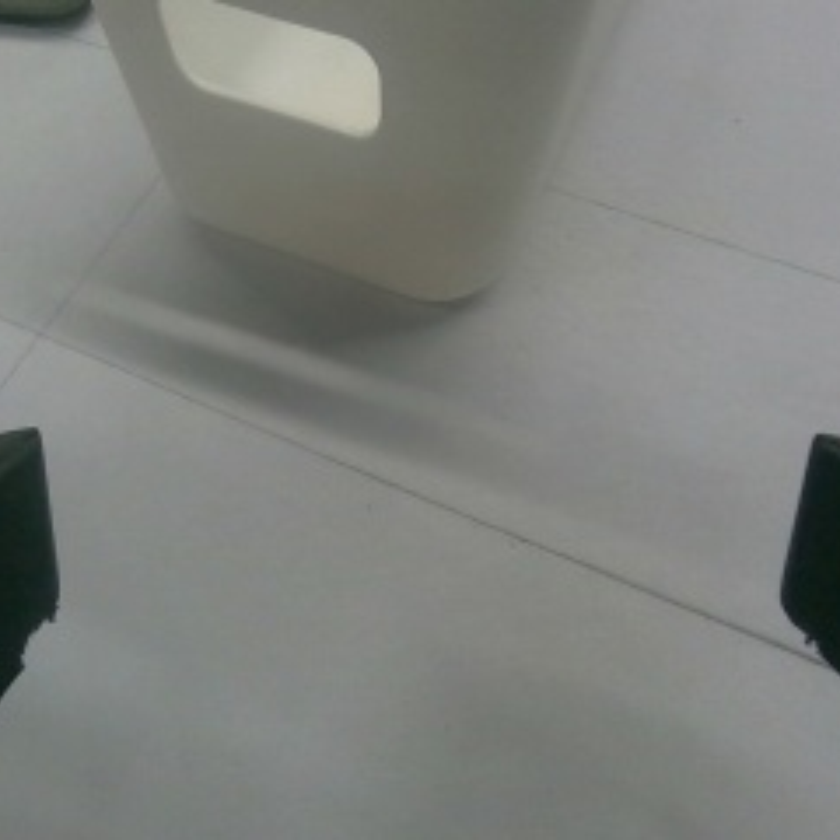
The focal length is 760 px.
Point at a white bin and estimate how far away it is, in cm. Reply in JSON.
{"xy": [425, 127], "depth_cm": 12.7}
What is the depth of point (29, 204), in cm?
20.4
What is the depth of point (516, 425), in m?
0.171
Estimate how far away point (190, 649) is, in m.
0.153
